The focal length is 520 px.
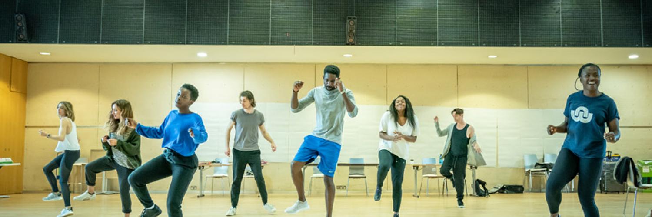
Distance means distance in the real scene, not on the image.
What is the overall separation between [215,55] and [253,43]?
1.65m

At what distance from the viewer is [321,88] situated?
5.04m

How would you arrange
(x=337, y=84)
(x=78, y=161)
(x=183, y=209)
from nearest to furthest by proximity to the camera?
1. (x=337, y=84)
2. (x=183, y=209)
3. (x=78, y=161)

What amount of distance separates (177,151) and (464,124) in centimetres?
529

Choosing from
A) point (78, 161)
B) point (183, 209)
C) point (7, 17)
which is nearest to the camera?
point (183, 209)

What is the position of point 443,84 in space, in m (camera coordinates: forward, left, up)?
(11.86, -2.69, 0.54)

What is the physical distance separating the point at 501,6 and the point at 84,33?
25.5ft

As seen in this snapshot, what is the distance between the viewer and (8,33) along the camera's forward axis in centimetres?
944

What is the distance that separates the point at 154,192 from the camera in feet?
37.7

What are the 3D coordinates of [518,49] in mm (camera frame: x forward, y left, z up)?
(9906, -3699, 1139)

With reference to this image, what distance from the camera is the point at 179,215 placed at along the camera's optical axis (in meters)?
4.14

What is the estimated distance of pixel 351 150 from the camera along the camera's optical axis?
38.4 feet

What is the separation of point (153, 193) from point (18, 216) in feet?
16.3

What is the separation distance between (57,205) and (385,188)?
21.9 ft

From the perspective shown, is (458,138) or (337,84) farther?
(458,138)

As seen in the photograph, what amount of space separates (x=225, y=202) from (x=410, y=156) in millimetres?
4637

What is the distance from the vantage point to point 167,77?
38.4 ft

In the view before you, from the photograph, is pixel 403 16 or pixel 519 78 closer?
pixel 403 16

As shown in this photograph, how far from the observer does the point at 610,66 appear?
11.9m

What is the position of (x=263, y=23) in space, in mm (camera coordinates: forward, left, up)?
(9539, 1153, 1578)

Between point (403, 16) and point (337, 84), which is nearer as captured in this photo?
point (337, 84)

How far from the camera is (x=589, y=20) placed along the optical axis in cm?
969

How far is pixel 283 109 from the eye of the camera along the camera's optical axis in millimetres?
11719
